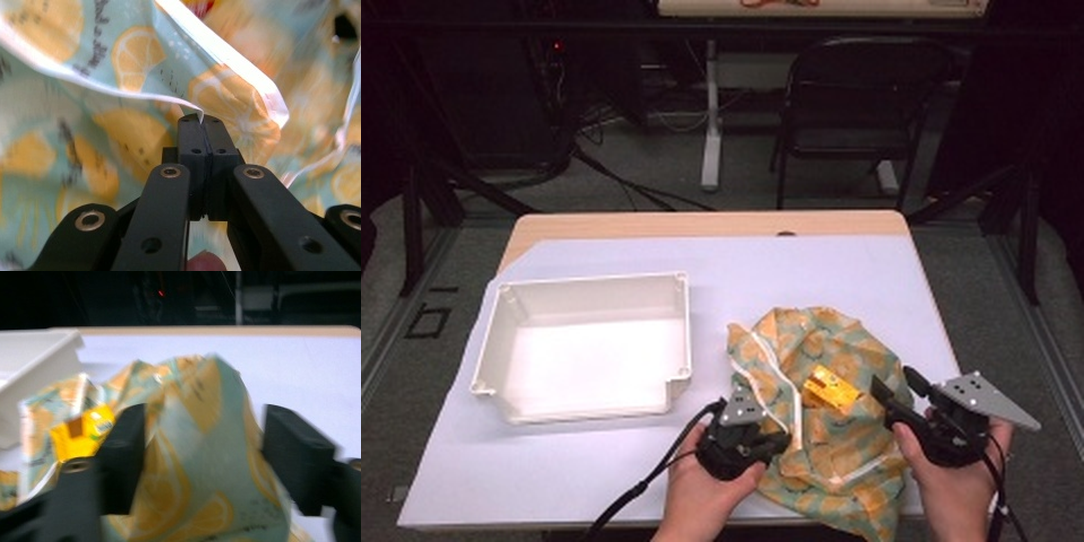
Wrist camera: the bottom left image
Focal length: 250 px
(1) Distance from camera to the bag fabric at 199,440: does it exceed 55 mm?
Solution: yes
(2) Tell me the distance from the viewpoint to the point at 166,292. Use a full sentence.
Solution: From where the picture was taken, the point at 166,292 is about 1925 mm away.
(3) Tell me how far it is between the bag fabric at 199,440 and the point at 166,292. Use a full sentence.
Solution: Taking depth into account, the bag fabric at 199,440 and the point at 166,292 are 2053 mm apart.
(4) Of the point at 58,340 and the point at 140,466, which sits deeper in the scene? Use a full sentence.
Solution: Between the point at 58,340 and the point at 140,466, the greater distance from the camera belongs to the point at 58,340.
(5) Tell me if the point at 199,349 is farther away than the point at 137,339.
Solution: no
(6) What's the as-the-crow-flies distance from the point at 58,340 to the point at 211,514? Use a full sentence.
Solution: distance from the point at 58,340 to the point at 211,514 is roughly 396 mm
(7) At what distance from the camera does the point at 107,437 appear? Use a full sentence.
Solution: The camera is separated from the point at 107,437 by 76 mm.
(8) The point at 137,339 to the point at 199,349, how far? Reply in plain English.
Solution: Straight-line distance, the point at 137,339 to the point at 199,349: 147 mm.
